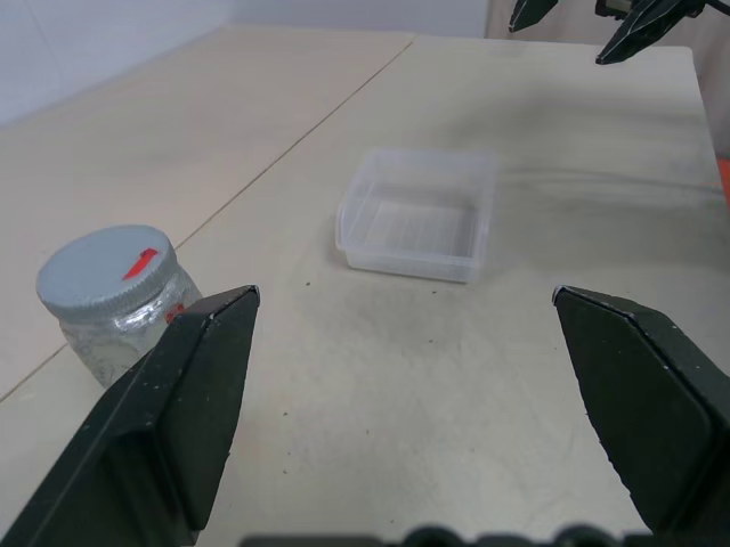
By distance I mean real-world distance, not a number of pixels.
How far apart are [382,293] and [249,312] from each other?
22.4 centimetres

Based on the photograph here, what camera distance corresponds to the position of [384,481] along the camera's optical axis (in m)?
0.222

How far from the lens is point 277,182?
16.88 inches

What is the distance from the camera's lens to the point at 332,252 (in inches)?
13.78

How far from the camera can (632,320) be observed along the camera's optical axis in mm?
76

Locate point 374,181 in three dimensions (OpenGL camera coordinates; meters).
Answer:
(0.009, 0.083, -0.397)

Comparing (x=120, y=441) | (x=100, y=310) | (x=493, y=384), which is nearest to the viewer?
(x=120, y=441)

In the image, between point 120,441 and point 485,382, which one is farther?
point 485,382

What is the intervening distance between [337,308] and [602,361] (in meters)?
0.233

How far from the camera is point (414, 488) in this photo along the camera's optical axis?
21.9 cm

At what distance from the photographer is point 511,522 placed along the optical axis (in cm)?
20.5

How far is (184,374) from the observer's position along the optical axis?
0.065 m

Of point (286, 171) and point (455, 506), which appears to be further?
point (286, 171)

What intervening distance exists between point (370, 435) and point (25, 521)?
20.2 cm

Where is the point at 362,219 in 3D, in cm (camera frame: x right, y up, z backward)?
(-0.2, 4.6, -37.2)

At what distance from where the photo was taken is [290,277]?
333mm

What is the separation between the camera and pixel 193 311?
0.080 meters

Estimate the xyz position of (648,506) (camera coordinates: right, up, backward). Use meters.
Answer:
(0.046, -0.037, -0.071)

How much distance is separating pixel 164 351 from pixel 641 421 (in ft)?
0.251

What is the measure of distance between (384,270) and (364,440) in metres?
0.128

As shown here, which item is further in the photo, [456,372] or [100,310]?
[456,372]

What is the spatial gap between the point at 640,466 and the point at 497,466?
16.5 centimetres

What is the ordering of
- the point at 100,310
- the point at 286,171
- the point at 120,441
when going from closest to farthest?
the point at 120,441 → the point at 100,310 → the point at 286,171
